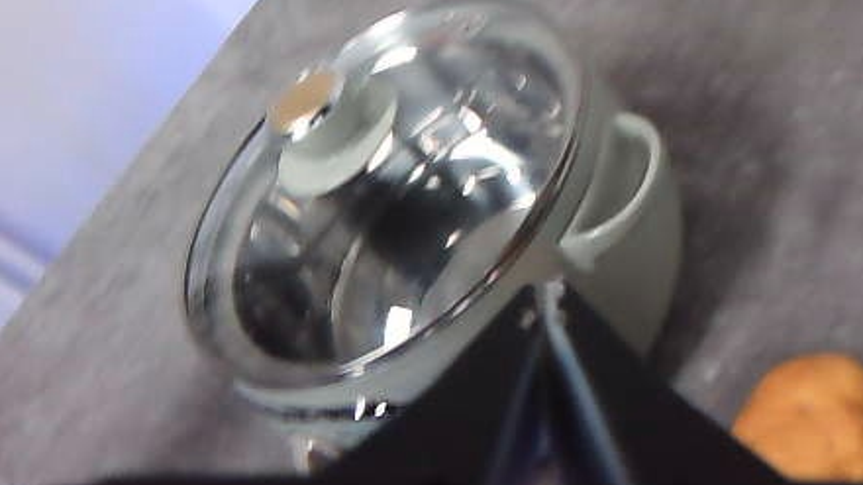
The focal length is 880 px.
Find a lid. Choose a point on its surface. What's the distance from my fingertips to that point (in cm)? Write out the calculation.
Where the fingertips would meet: at (546, 305), depth ≈ 13.4 cm
Lid: at (385, 185), depth ≈ 52.9 cm
Forward = object depth - fingertip depth = 52.9 - 13.4 = 39.5 cm
Right of the fingertips ≈ -9.7 cm
Down from the fingertips ≈ 0.5 cm
Total distance = sqrt(forward^2 + right^2 + down^2) = sqrt(39.5^2 + (-9.7)^2 + 0.5^2) = 40.7 cm
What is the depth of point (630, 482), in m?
0.079
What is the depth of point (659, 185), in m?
0.381
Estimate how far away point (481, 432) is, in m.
0.086
